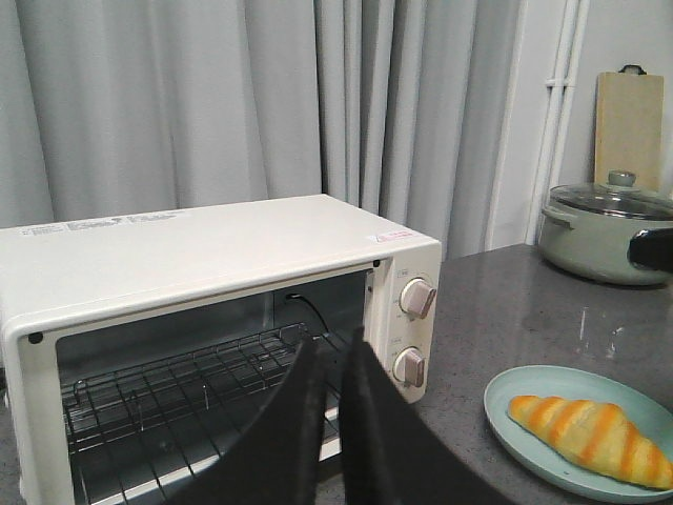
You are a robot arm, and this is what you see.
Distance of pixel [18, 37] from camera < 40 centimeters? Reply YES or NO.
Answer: NO
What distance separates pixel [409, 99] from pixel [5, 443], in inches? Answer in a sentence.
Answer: The segment joining pixel [409, 99] and pixel [5, 443] has a length of 28.4 inches.
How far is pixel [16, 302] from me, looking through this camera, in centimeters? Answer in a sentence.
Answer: Relative to the camera, pixel [16, 302] sits at a depth of 32.3 centimeters.
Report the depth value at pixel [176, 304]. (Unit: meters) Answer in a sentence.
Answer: Pixel [176, 304] sits 0.353 meters from the camera.
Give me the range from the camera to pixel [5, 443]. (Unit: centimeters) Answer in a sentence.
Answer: In camera coordinates, pixel [5, 443] has a depth of 48.7 centimeters.
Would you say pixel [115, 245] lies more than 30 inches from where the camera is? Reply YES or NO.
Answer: NO
